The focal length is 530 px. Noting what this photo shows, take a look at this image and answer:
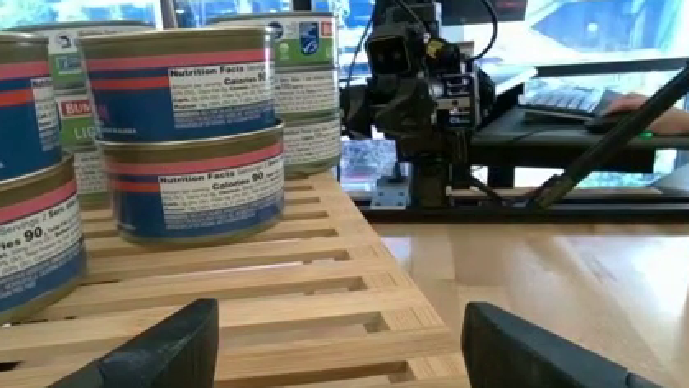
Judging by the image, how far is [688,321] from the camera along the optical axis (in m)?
0.467

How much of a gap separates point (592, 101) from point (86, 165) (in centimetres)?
102.3

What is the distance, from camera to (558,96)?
115.4 cm

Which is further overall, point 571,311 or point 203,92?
point 571,311

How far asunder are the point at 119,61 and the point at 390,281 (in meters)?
0.127

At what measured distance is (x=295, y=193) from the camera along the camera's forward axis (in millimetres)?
295

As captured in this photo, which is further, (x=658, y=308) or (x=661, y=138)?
(x=661, y=138)

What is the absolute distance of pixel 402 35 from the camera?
0.577 metres

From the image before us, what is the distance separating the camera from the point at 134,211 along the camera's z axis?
8.37 inches

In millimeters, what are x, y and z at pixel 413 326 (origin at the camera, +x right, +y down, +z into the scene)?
(19, 38, 153)

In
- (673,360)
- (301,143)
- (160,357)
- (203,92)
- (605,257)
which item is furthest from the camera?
(605,257)

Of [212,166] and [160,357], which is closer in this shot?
[160,357]

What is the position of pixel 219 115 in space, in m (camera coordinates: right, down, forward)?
(-0.048, -0.030, 0.203)

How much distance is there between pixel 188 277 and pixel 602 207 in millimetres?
671

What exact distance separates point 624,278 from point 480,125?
57.2cm

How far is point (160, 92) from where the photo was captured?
0.194 metres

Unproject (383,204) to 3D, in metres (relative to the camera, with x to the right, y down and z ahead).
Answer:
(0.053, 0.016, 0.763)

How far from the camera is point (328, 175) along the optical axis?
1.097ft

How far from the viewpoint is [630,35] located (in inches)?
127.06

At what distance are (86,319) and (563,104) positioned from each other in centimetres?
108.7

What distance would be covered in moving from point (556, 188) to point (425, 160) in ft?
0.570

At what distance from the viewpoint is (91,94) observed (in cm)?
20.7

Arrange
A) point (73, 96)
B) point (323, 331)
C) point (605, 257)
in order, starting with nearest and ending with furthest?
1. point (323, 331)
2. point (73, 96)
3. point (605, 257)
